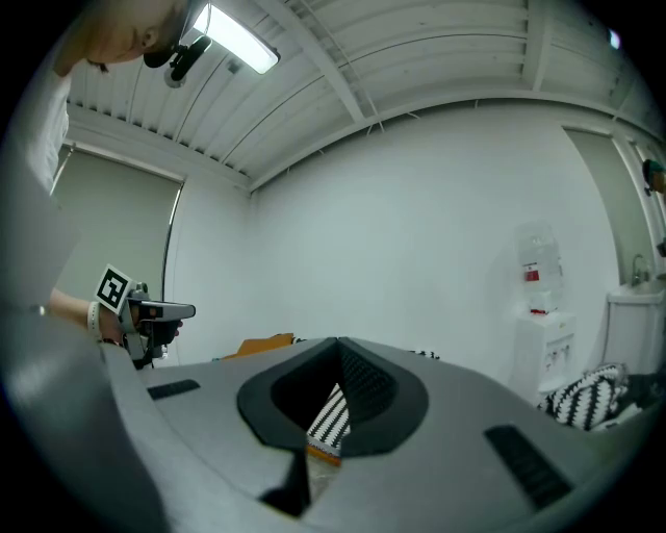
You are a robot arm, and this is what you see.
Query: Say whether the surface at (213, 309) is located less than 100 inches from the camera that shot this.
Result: yes
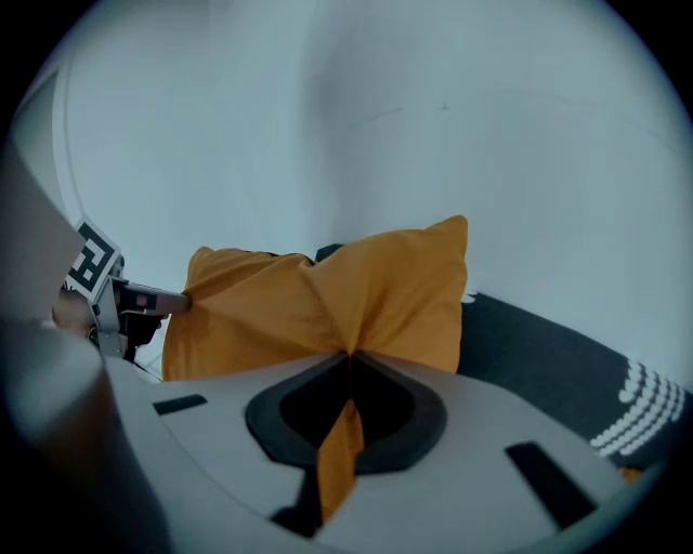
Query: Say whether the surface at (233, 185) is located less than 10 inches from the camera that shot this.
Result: no
